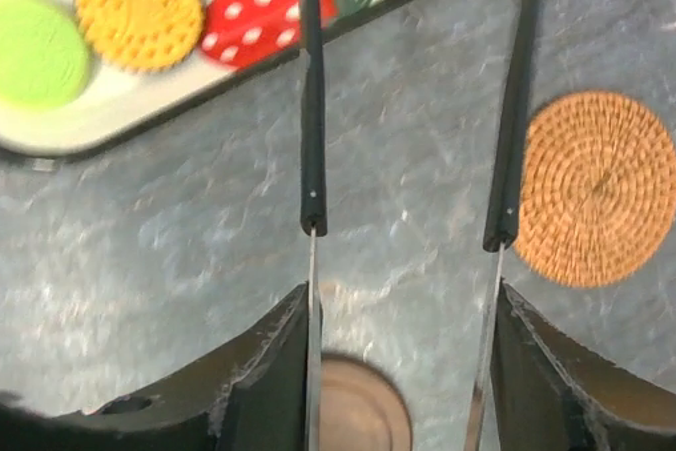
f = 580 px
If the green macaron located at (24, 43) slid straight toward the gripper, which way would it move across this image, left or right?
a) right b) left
a) right
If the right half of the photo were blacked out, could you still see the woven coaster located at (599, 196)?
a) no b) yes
a) no
